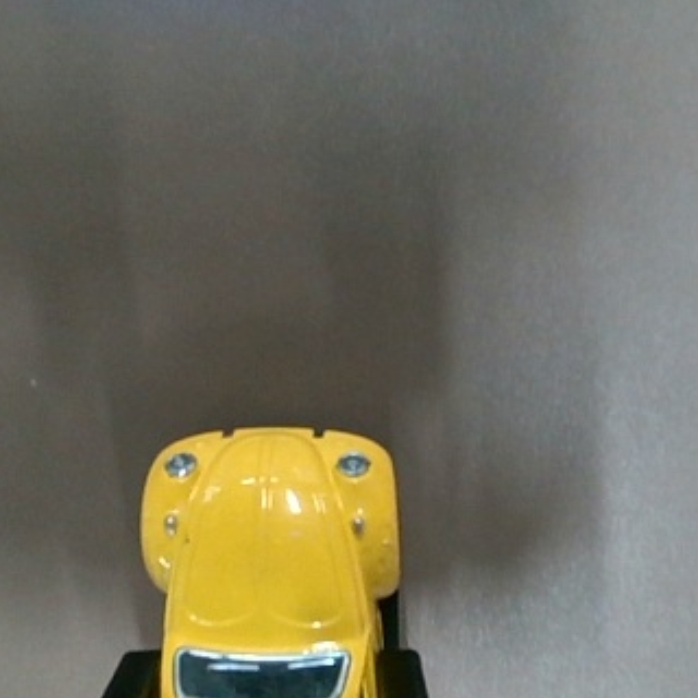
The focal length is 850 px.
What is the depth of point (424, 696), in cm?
13.9
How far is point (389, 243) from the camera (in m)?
0.16
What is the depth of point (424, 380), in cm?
16.1
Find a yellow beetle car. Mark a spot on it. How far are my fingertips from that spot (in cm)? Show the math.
Where the fingertips would meet: at (272, 690), depth ~ 16.4 cm
Yellow beetle car: at (271, 531), depth ~ 14.1 cm
Ahead = object depth - fingertip depth = 14.1 - 16.4 = -2.3 cm
Right of the fingertips ~ 0.1 cm
Down from the fingertips ~ -3.5 cm
Straight-line distance = sqrt(ahead**2 + right**2 + down**2) = sqrt((-2.3)**2 + 0.1**2 + (-3.5)**2) = 4.2 cm
